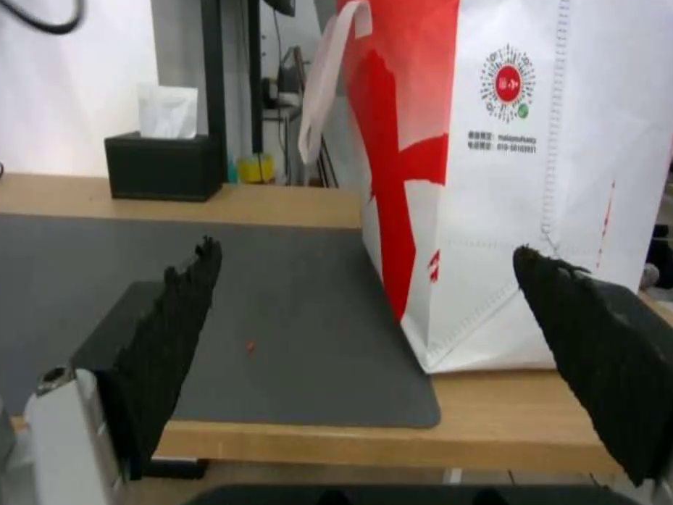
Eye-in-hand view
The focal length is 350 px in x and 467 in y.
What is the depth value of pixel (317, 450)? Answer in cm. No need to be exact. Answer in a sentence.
It's 29cm away.
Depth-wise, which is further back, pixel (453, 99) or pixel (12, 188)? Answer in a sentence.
It would be pixel (12, 188).
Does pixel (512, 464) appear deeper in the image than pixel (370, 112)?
No.
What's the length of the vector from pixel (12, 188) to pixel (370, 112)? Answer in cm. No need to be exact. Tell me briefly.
Straight line: 86cm.
